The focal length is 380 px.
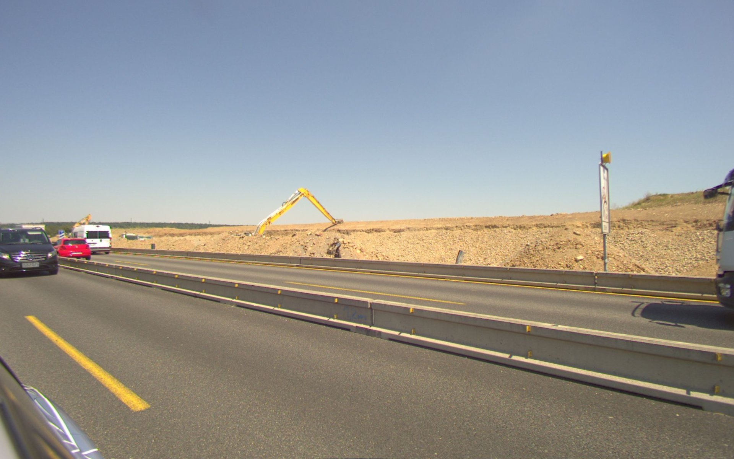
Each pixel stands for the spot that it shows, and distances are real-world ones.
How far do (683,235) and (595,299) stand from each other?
29420 millimetres

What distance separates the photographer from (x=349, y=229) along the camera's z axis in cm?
5537

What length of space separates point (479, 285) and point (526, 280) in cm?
134

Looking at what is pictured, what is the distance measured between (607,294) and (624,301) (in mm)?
1364

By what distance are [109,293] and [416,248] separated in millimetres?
36045

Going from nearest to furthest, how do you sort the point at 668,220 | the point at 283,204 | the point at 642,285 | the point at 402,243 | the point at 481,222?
the point at 642,285
the point at 668,220
the point at 481,222
the point at 402,243
the point at 283,204

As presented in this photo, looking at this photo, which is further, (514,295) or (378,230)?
(378,230)

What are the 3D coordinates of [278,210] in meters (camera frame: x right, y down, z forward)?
(-11.06, -2.32, 50.96)

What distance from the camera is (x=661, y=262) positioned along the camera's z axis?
28.4 metres

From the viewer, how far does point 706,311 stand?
700 centimetres

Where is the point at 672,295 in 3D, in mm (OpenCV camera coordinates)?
(7103, 1480, 8712)

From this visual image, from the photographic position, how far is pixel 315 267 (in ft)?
55.6

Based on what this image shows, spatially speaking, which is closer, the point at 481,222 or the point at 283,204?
the point at 481,222

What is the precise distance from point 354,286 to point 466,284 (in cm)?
330

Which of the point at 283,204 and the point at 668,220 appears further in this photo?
the point at 283,204

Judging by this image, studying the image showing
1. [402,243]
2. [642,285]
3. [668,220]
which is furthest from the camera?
[402,243]

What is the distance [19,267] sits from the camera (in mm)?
15663

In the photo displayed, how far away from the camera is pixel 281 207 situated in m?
50.9

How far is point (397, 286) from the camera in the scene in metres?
11.0

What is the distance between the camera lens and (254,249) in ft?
94.8

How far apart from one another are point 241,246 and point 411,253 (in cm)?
1961

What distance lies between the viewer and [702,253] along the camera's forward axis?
27.4 meters

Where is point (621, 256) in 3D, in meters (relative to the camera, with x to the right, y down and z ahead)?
(10.60, 1.11, 15.52)
